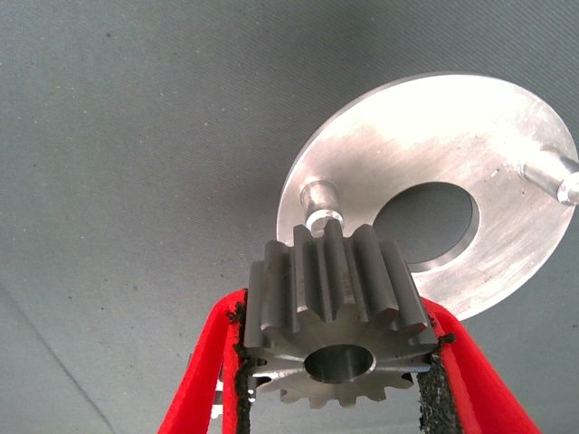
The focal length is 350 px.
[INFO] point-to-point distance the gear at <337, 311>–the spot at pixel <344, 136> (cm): 8.5
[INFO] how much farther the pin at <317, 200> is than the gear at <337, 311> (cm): 6.7
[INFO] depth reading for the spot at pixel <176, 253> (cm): 16.9
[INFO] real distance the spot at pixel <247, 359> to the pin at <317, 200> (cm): 7.3
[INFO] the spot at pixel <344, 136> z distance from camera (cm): 13.5
